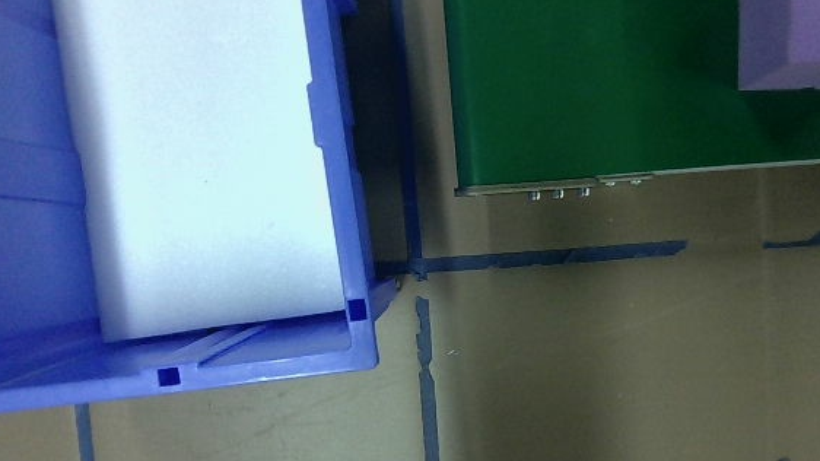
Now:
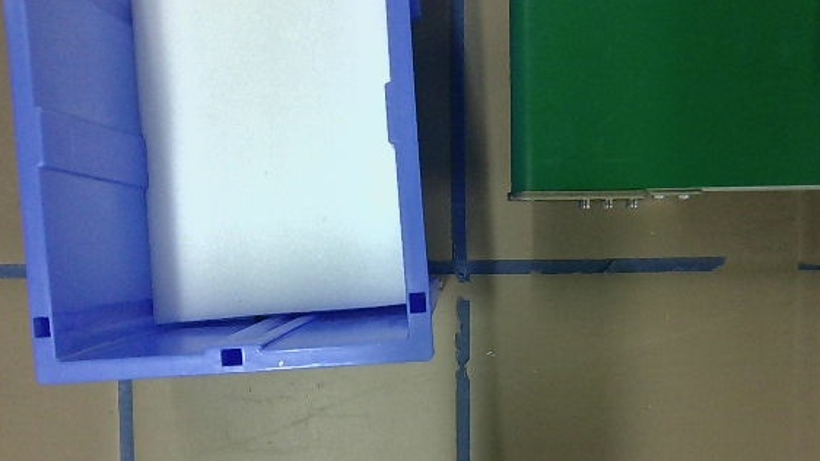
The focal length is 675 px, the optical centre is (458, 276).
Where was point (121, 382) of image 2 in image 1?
[77, 406]
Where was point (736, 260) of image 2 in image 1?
[698, 242]
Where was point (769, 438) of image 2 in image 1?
[742, 421]
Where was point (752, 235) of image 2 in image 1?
[713, 215]
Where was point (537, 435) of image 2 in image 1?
[506, 432]
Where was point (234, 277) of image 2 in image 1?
[181, 291]
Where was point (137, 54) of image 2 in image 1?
[65, 67]
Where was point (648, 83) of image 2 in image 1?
[591, 66]
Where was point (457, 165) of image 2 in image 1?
[406, 161]
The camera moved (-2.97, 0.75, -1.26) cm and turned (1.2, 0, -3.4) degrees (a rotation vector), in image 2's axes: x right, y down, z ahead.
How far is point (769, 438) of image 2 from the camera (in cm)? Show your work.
Same point in image 1: (742, 421)
Lens distortion: small
With the camera's turn undone = (742, 421) rotated by (-1.2, 0, 3.4) degrees = (734, 453)
Disparity in x = 734 − 769 = -35 px
Pixels from centre = 734 − 458 = 276 px
Depth = (focal length × move right − pixels from centre × move ahead) / disparity = (675 × (-2.97) − 276 × (-1.26)) / (-35) = (-2004.75 − (-347.76)) / (-35) = -1656.99 / (-35) = 47.3 cm
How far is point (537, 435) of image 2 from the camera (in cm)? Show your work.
Same point in image 1: (506, 432)
Lens distortion: small
With the camera's turn undone = (506, 432) rotated by (-1.2, 0, 3.4) degrees = (496, 450)
Disparity in x = 496 − 537 = -41 px
Pixels from centre = 496 − 458 = 38 px
Depth = (focal length × move right − pixels from centre × move ahead) / disparity = (675 × (-2.97) − 38 × (-1.26)) / (-41) = (-2004.75 − (-47.88)) / (-41) = -1956.87 / (-41) = 47.7 cm
